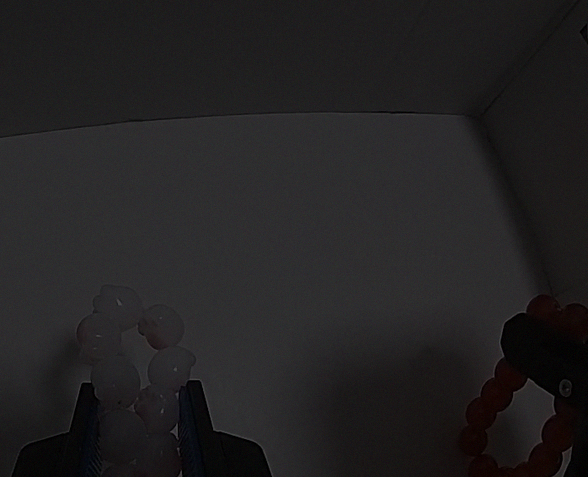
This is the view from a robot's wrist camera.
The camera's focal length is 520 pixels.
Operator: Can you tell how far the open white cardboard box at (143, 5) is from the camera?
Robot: It's 6.1 inches away.
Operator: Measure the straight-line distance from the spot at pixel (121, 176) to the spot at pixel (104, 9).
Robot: roughly 2.8 inches
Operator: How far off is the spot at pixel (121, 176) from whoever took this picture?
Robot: About 7.8 inches.
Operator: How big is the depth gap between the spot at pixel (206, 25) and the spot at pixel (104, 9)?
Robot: Around 1.0 inches deeper.
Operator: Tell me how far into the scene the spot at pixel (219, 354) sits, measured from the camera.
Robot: Roughly 7.2 inches from the viewpoint.
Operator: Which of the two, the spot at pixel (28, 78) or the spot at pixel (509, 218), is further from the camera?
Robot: The spot at pixel (509, 218) lies farther out.
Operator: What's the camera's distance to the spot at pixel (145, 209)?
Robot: 7.7 inches or so.
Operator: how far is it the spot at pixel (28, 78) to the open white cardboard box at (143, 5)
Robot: Just about 2.0 inches.
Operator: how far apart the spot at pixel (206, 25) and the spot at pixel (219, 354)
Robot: Just about 4.7 inches.
